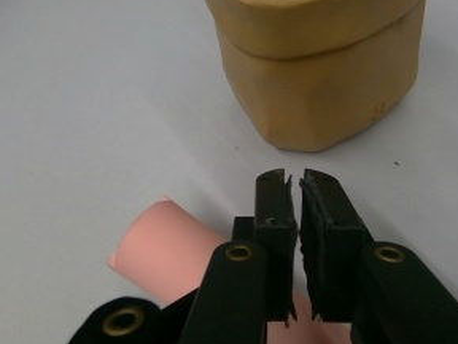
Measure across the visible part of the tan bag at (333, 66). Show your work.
Actual size: about 7.8 cm
Edges: (223, 66), (417, 66)
Size in pixels = 417 - 223 = 194 px
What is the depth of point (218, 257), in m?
0.07
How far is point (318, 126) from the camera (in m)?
0.14
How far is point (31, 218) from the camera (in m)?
0.16
